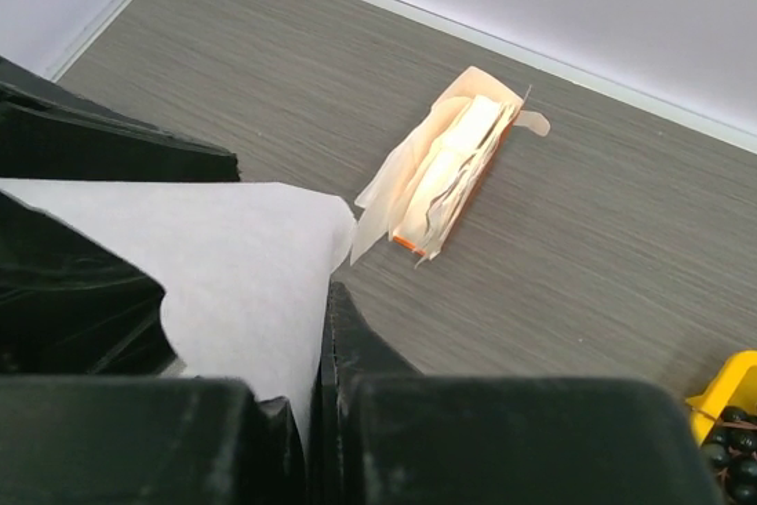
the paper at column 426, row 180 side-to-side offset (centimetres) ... 8.8 to the right
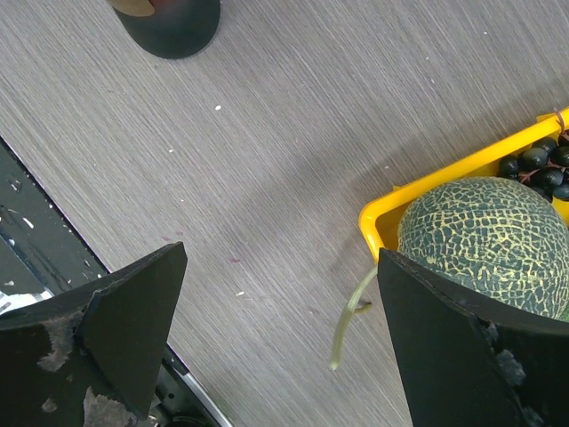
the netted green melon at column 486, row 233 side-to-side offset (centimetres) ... 12.2 to the right
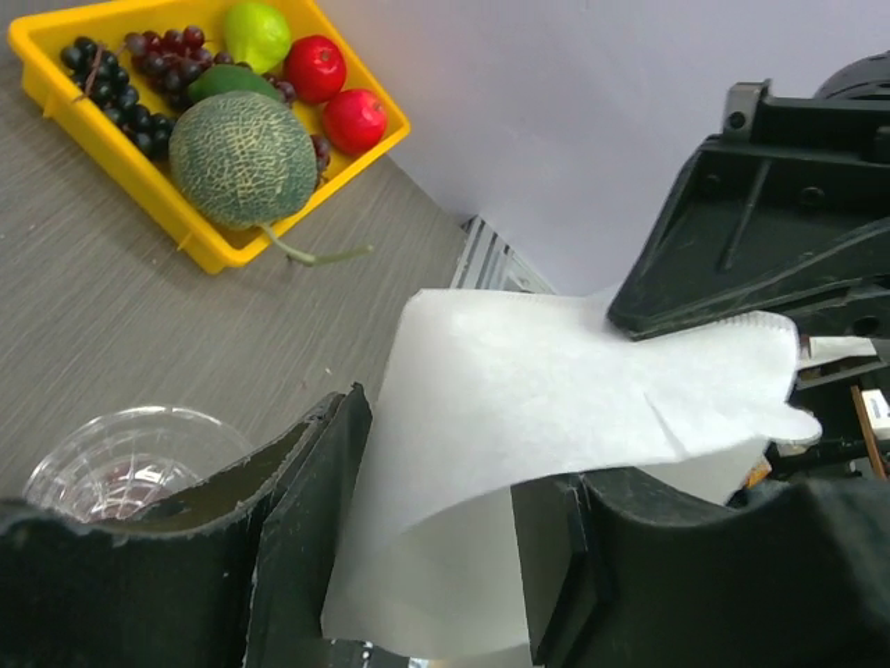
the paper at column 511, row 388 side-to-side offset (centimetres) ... 1.8 to the right
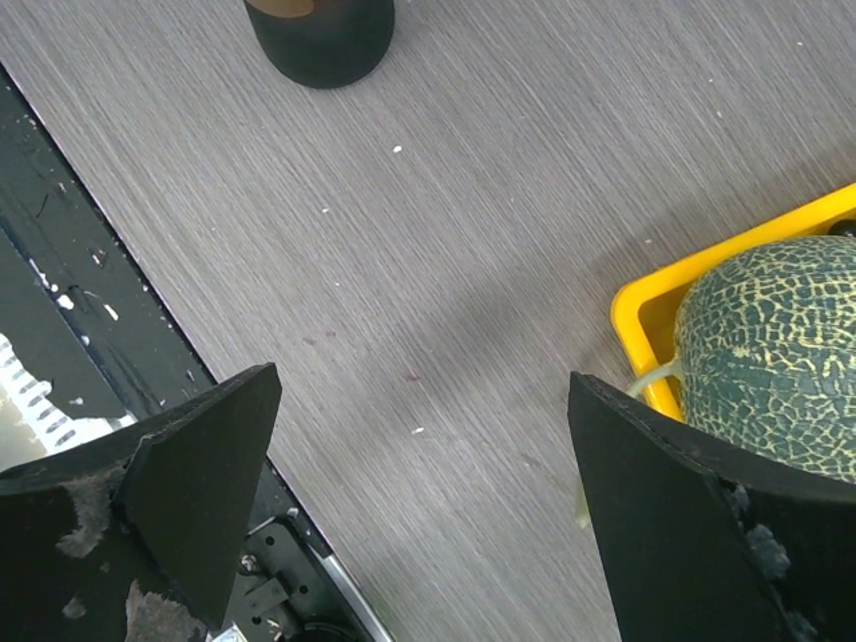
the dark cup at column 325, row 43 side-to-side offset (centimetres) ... 5.7 to the left
